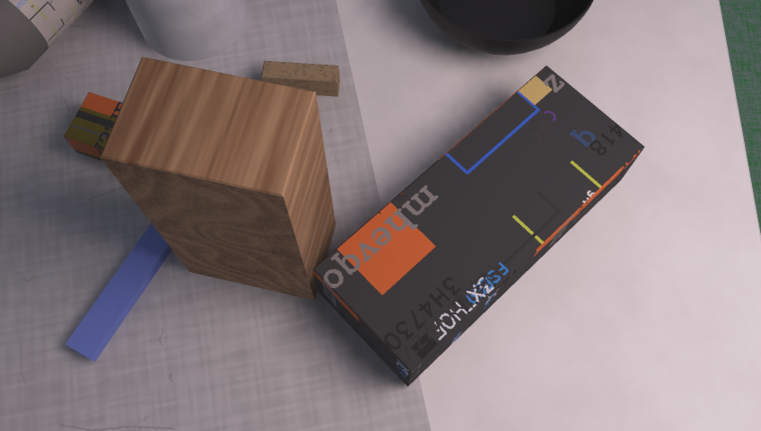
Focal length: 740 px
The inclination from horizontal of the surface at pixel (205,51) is 90°.
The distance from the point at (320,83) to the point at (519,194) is 159 mm.
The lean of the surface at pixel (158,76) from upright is 90°.
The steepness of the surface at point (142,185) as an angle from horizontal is 90°.
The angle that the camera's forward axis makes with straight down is 22°.
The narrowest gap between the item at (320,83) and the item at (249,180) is 85 mm.
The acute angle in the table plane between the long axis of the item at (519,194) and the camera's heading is 47°.
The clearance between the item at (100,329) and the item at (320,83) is 93 mm.
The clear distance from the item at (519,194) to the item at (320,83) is 97 mm.
